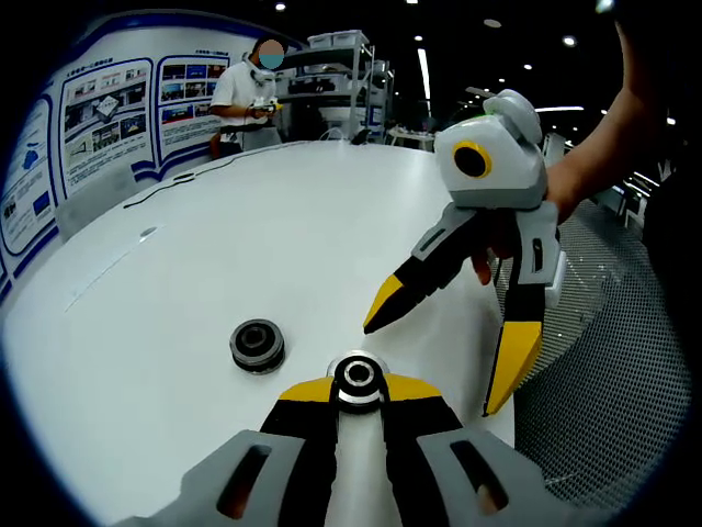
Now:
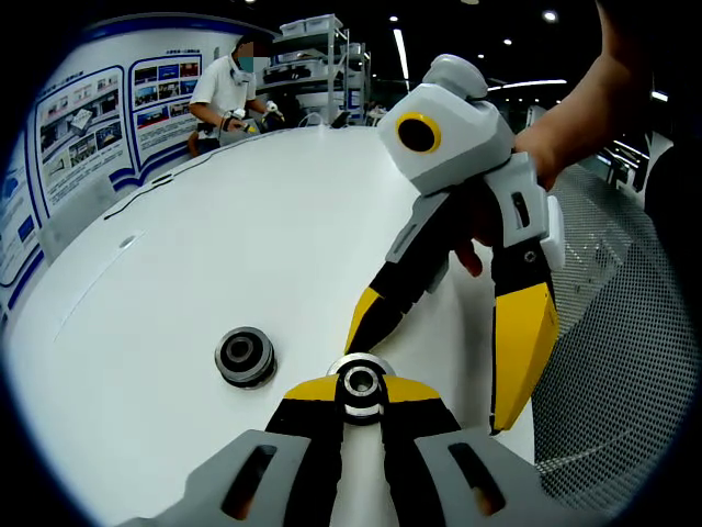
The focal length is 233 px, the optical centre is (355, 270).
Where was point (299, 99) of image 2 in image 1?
[322, 112]
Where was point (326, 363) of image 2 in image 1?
[328, 359]
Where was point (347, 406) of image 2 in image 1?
[345, 395]
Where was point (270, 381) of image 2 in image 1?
[277, 369]
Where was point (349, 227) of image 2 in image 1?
[363, 240]
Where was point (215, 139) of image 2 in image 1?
[237, 144]
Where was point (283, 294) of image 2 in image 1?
[298, 294]
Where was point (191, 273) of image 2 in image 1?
[211, 267]
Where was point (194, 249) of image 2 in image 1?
[215, 246]
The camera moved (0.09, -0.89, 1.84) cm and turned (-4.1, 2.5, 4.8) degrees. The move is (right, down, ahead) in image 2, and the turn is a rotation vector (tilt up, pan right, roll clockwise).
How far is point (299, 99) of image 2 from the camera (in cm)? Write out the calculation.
Match in image 1: (322, 112)
Lens distortion: too large to triangulate
Depth ≈ 211.8 cm
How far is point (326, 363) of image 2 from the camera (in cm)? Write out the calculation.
Match in image 1: (328, 359)
Lens distortion: too large to triangulate
Depth ≈ 14.9 cm
